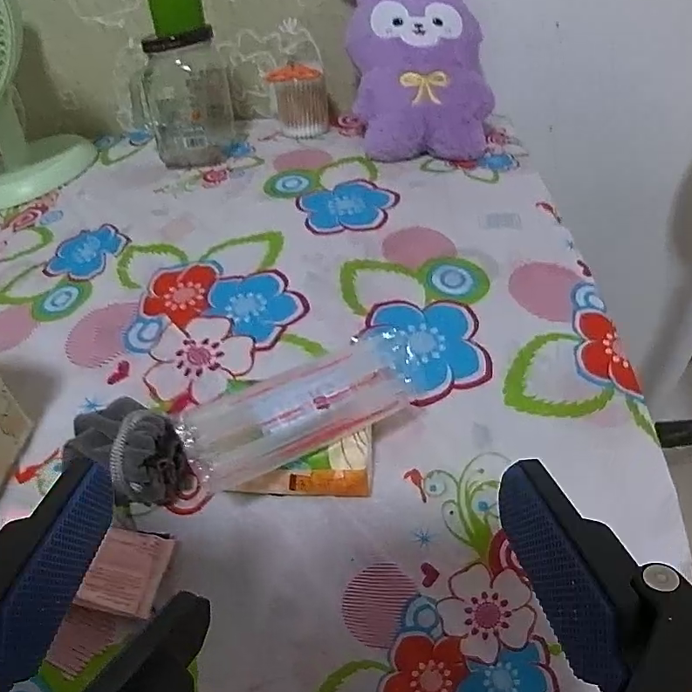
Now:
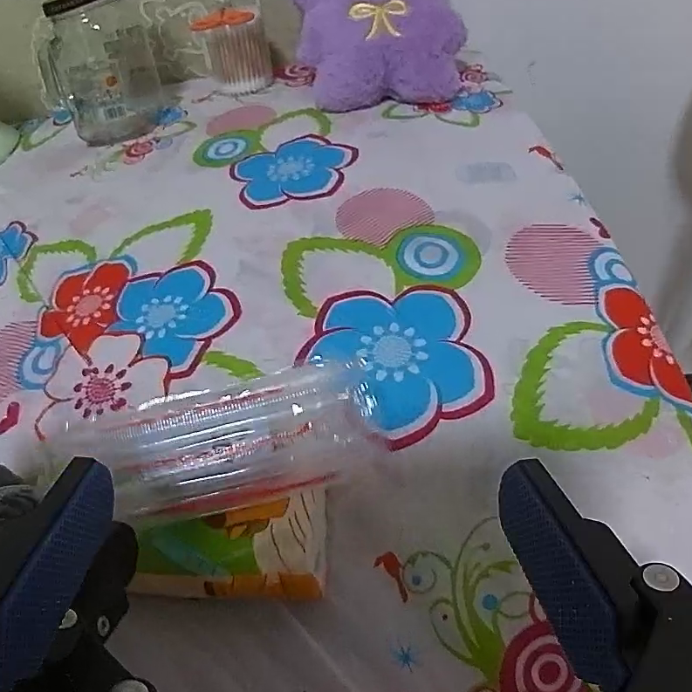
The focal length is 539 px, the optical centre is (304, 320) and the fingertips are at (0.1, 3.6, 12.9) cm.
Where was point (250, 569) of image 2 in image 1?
[324, 466]
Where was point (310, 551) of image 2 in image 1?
[365, 455]
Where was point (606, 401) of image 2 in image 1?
[573, 387]
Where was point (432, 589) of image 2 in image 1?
[443, 494]
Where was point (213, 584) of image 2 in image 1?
[297, 477]
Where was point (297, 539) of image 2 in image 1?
[358, 447]
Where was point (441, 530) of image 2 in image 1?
[450, 458]
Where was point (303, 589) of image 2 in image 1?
[358, 484]
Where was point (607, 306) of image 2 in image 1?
[581, 324]
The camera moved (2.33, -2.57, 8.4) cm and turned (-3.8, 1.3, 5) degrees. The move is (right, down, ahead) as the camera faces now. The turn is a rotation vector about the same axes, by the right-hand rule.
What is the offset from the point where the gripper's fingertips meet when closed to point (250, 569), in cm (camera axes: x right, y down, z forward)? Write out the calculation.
Match in image 1: (324, 466)
Lens distortion: too large to triangulate
Depth ≈ 14.0 cm
Right of the camera ≈ -1.5 cm
Down from the camera ≈ 7.0 cm
From the fingertips = (right, down, depth) − fingertips = (-1.5, 7.0, 14.0) − (0.1, 3.6, 12.9) = (-1.6, 3.4, 1.1) cm
Between the fingers? no
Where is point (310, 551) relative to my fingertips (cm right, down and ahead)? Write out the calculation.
Match in image 1: (365, 455)
Lens distortion: too large to triangulate
Depth ≈ 14.2 cm
Right of the camera ≈ 0.2 cm
Down from the camera ≈ 6.5 cm
From the fingertips = (right, down, depth) − fingertips = (0.2, 6.5, 14.2) − (0.1, 3.6, 12.9) = (0.1, 2.9, 1.3) cm
Between the fingers? no
